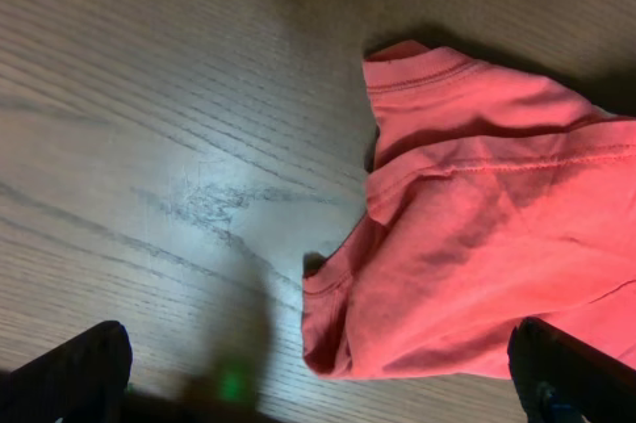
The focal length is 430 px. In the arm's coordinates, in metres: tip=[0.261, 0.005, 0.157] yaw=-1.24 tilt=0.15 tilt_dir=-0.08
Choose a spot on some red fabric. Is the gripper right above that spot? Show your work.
Red fabric: pixel (552, 212)
Spot straight below the gripper: (302, 158)
Error right in the image ≈ 0.144 m
Error up in the image ≈ -0.025 m
Image right, in the arm's axes = (cos(yaw), sin(yaw)) = (cos(-1.24), sin(-1.24)) = (0.325, -0.946)
Image up, in the arm's axes = (-sin(yaw), cos(yaw)) = (0.946, 0.325)
Move = error right × image right + error up × image up = 0.144 × (0.325, -0.946) + (-0.025) × (0.946, 0.325) = (0.023, -0.144) m
New position = tip + move = (0.261, 0.005) + (0.023, -0.144) = (0.284, -0.139) m
Length of the move = √(0.023² + (-0.144)²) = 0.146 m
Lined up (within 0.02 m)? 0.146 ≥ 0.02, so no
